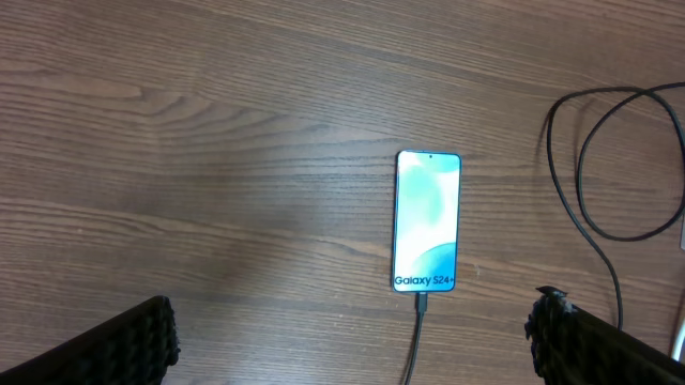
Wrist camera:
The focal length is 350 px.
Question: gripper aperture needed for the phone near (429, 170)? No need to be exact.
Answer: I'd put it at 3in.

